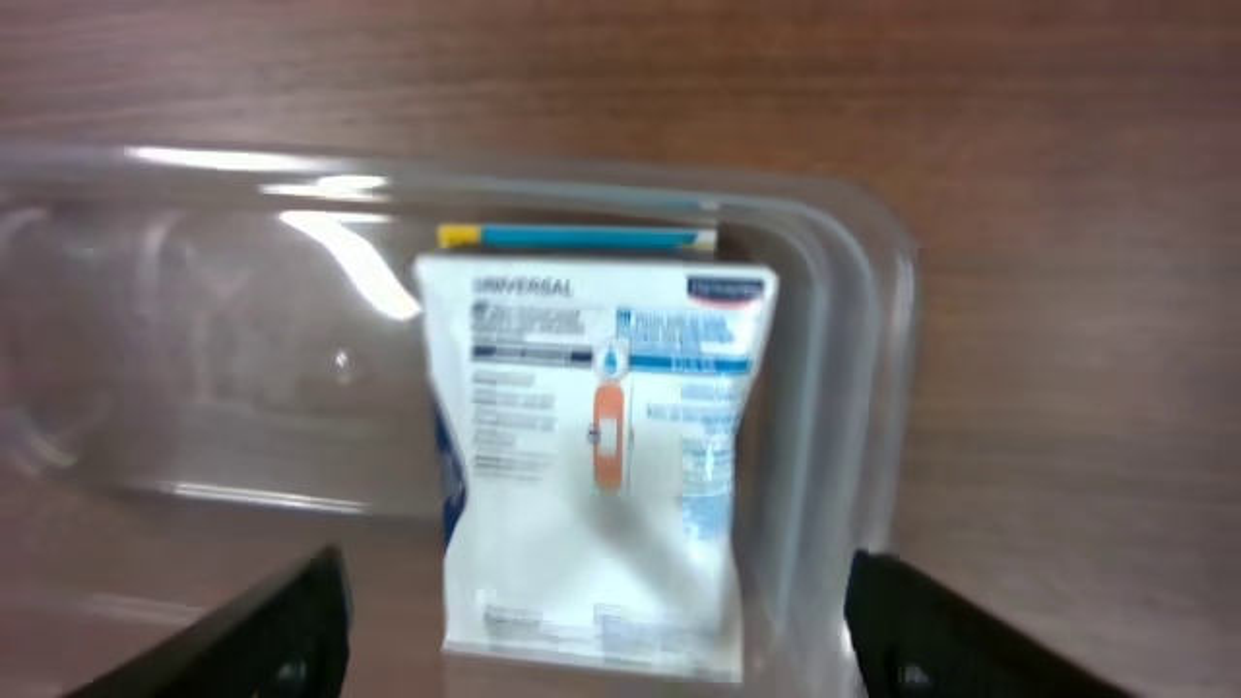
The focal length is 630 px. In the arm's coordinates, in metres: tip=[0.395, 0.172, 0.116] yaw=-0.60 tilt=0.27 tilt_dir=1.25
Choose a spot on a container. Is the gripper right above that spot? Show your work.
Container: at (218, 435)
Where the gripper would land: (630, 469)
Gap right in the image ≈ -0.163 m
Gap up in the image ≈ -0.023 m (as if seen from straight overhead; perspective puts the point's pixel above the landing spot)
Image right, in the arm's axes = (cos(yaw), sin(yaw)) = (cos(-0.60), sin(-0.60)) = (0.825, -0.565)
Image up, in the arm's axes = (-sin(yaw), cos(yaw)) = (0.565, 0.825)
Move = gap right × image right + gap up × image up = -0.163 × (0.825, -0.565) + (-0.023) × (0.565, 0.825) = (-0.147, 0.073) m
Goal = tip + move = (0.395, 0.172) + (-0.147, 0.073) = (0.248, 0.245) m
Length of the move = √((-0.147)² + 0.073²) = 0.164 m
Lined up (within 0.02 m)? 0.164 ≥ 0.02, so no
